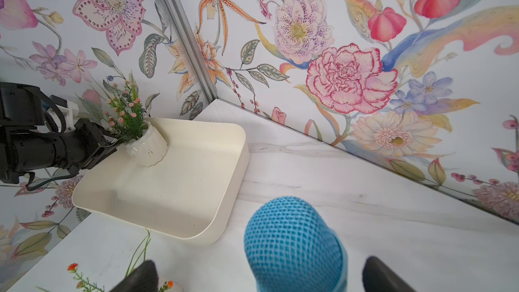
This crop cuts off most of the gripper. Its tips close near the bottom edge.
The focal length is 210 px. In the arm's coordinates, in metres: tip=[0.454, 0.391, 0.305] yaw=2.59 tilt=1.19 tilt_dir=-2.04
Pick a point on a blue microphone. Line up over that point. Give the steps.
Blue microphone: at (294, 253)
Spot straight below the gripper: (258, 275)
Gap right in the picture ≈ 0.018 m
Gap up in the picture ≈ 0.005 m
Picture right, in the arm's axes = (cos(yaw), sin(yaw)) = (cos(2.59), sin(2.59)) = (-0.852, 0.524)
Picture up, in the arm's axes = (-sin(yaw), cos(yaw)) = (-0.524, -0.852)
Move = gap right × picture right + gap up × picture up = 0.018 × (-0.852, 0.524) + 0.005 × (-0.524, -0.852) = (-0.018, 0.005) m
New position = tip + move = (0.454, 0.391) + (-0.018, 0.005) = (0.436, 0.396) m
Distance to move = √((-0.018)² + 0.005²) = 0.019 m
Lined up to begin with (within 0.02 m)? 0.019 < 0.02, so yes
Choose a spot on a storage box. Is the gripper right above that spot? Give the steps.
Storage box: at (176, 189)
Spot straight below the gripper: (258, 275)
Gap right in the picture ≈ -0.256 m
Gap up in the picture ≈ 0.248 m
Picture right, in the arm's axes = (cos(yaw), sin(yaw)) = (cos(2.59), sin(2.59)) = (-0.852, 0.524)
Picture up, in the arm's axes = (-sin(yaw), cos(yaw)) = (-0.524, -0.852)
Move = gap right × picture right + gap up × picture up = -0.256 × (-0.852, 0.524) + 0.248 × (-0.524, -0.852) = (0.088, -0.345) m
New position = tip + move = (0.454, 0.391) + (0.088, -0.345) = (0.542, 0.046) m
Distance to move = √(0.088² + (-0.345)²) = 0.356 m
Lined up (within 0.02 m)? 0.356 ≥ 0.02, so no
